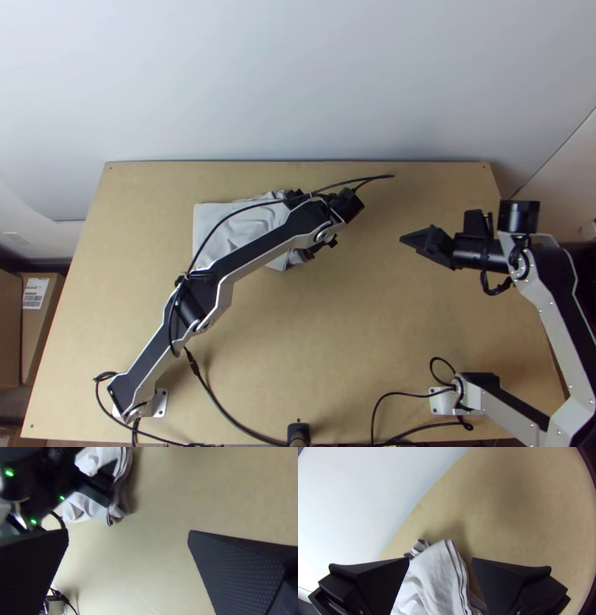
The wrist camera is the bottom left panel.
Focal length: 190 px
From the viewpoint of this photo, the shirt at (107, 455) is 16.8 in away.
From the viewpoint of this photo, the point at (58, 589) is 25.8 in away.
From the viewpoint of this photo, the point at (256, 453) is 9.3 in away.
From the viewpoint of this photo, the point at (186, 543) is 12.5 in away.
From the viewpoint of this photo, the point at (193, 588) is 11.9 in away.
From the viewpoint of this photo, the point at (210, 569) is 3.5 in away.
